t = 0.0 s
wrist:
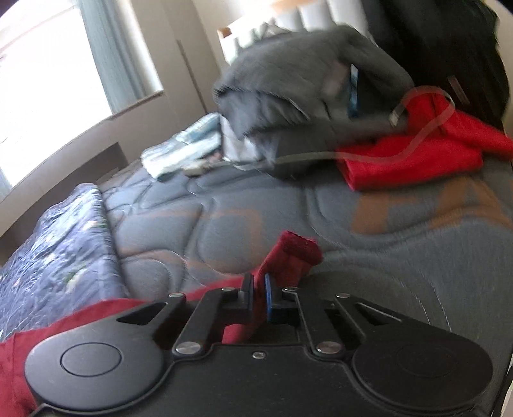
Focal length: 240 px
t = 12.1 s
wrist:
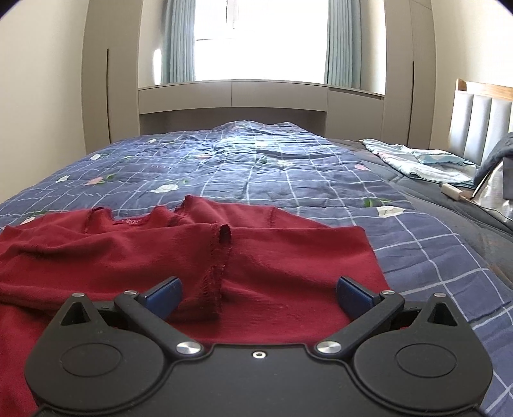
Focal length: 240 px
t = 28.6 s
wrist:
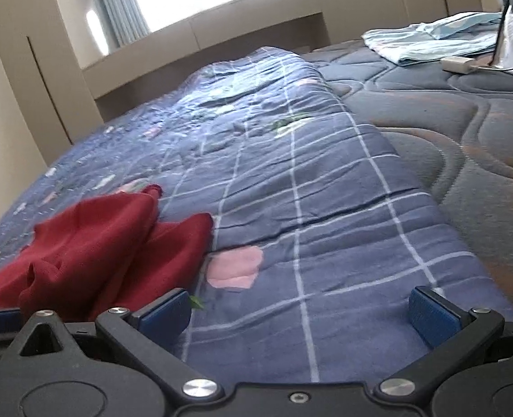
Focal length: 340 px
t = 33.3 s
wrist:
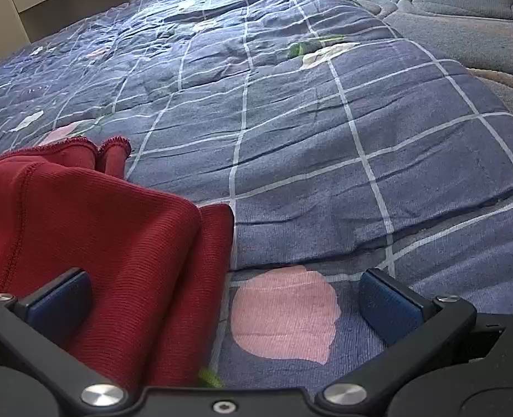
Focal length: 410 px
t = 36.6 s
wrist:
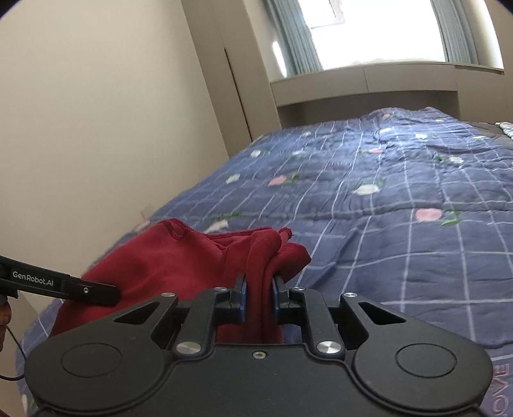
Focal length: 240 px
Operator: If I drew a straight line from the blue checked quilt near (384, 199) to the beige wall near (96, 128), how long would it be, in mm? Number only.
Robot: 1406
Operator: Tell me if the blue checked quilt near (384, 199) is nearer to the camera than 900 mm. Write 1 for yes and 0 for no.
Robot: 1
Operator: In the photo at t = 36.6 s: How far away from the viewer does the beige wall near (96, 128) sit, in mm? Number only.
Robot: 1042
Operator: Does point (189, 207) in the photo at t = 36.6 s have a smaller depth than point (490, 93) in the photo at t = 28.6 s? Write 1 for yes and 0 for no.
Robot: 0
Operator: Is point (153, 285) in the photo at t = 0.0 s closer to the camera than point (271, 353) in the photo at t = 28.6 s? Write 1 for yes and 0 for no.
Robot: 0
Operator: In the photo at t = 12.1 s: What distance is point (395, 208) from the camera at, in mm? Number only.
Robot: 314
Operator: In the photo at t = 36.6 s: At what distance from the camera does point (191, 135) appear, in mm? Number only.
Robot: 1687
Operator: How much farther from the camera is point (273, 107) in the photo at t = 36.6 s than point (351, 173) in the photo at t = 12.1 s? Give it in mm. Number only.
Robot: 1237
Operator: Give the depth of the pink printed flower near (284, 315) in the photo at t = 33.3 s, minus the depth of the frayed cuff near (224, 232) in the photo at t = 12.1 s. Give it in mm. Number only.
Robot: -39
